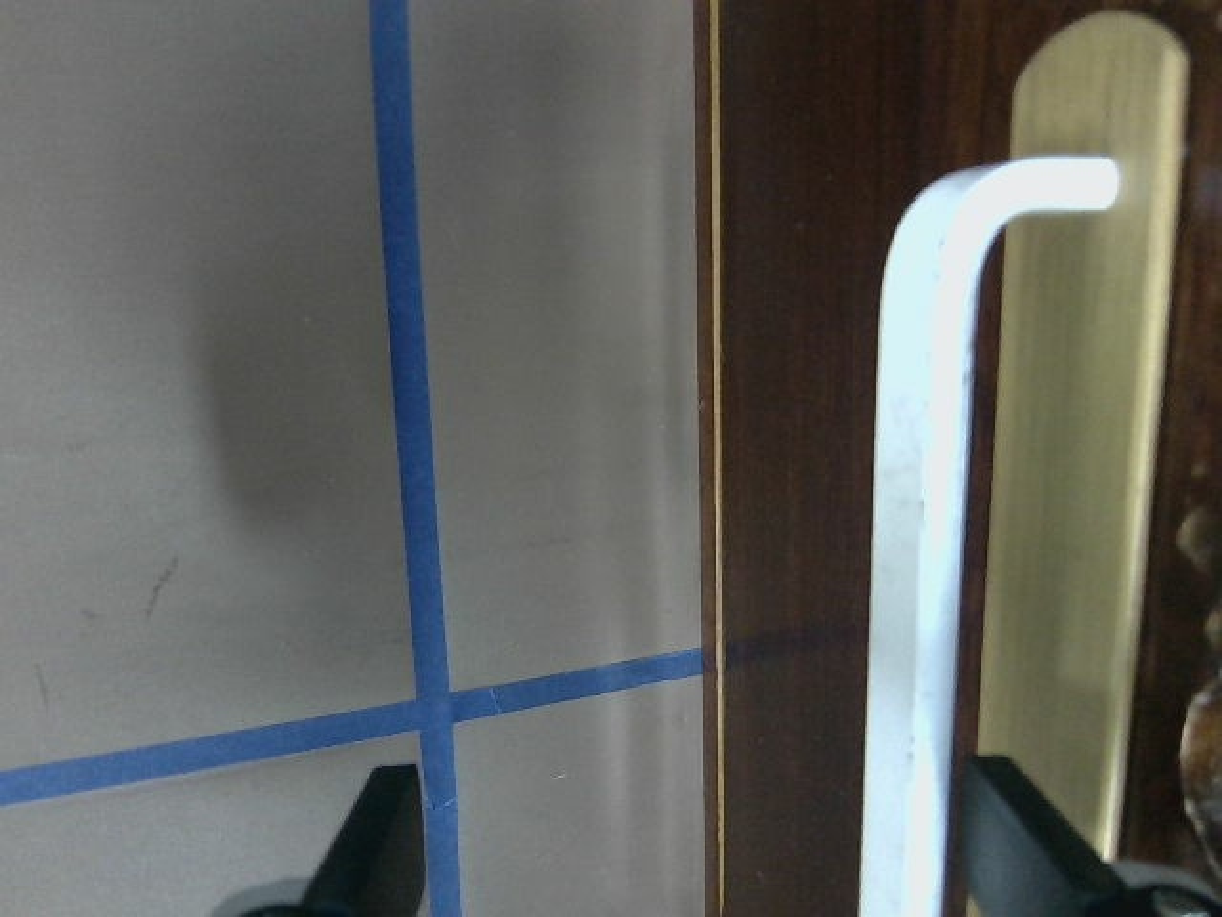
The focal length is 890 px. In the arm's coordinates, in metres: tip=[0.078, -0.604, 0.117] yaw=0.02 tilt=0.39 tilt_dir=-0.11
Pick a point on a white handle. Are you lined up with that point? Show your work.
White handle: at (948, 228)
Where the gripper would land: (507, 589)
Gap right in the picture ≈ 0.024 m
Gap up in the picture ≈ 0.094 m
Picture right, in the arm's axes = (cos(yaw), sin(yaw)) = (cos(0.02), sin(0.02)) = (1.000, 0.020)
Picture up, in the arm's axes = (-sin(yaw), cos(yaw)) = (-0.020, 1.000)
Move = gap right × picture right + gap up × picture up = 0.024 × (1.000, 0.020) + 0.094 × (-0.020, 1.000) = (0.022, 0.094) m
Goal = tip + move = (0.078, -0.604) + (0.022, 0.094) = (0.100, -0.510) m
Length of the move = √(0.022² + 0.094²) = 0.097 m
Lined up (within 0.02 m)? 0.097 ≥ 0.02, so no
